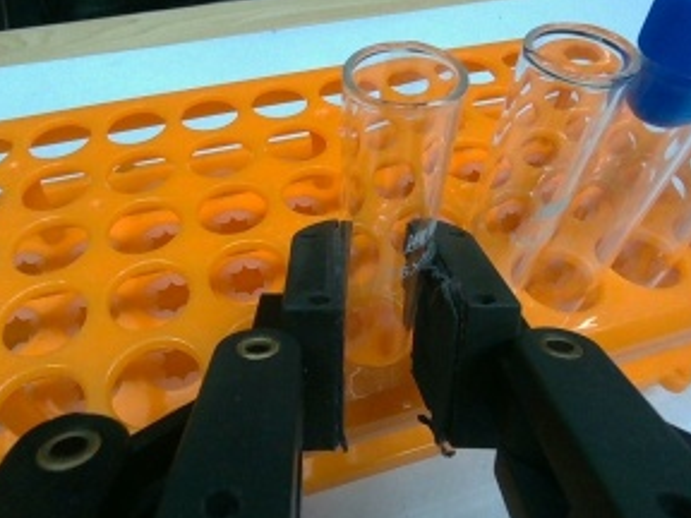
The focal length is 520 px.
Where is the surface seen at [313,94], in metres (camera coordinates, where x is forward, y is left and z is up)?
(0.170, 0.011, 0.054)

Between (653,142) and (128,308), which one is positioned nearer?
(653,142)

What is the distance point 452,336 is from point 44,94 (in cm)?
26.0

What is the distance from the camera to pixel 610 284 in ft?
0.39

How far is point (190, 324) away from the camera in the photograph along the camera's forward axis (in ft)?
0.37

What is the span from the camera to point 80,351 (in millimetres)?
107

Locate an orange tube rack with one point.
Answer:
[94,202]

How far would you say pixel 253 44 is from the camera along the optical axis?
0.29m

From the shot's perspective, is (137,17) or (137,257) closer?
(137,257)

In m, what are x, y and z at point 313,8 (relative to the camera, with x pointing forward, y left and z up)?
(0.364, 0.023, 0.177)

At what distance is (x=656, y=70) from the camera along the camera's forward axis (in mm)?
75

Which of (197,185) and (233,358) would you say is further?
(197,185)

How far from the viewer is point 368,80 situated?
0.07m

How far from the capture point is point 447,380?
81 mm

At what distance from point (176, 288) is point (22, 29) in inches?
12.93

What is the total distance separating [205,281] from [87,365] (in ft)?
0.10

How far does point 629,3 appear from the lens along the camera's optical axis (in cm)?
33.0

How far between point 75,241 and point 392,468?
3.93 inches
